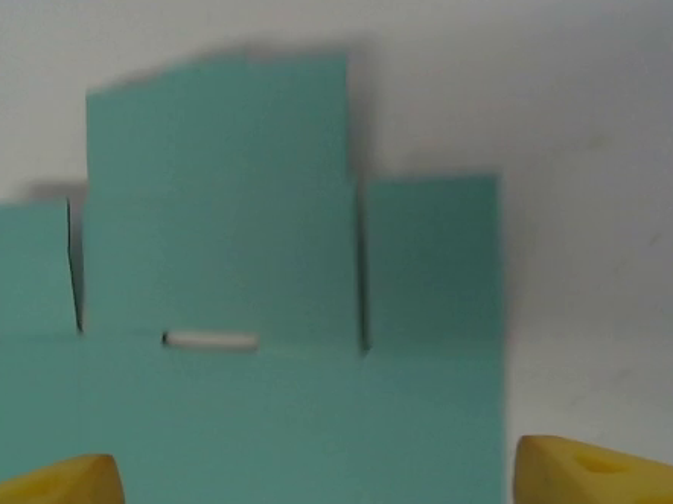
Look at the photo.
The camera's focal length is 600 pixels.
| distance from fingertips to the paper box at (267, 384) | 9.0 cm. |
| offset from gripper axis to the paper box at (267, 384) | 1.1 cm left, 4.6 cm down. |
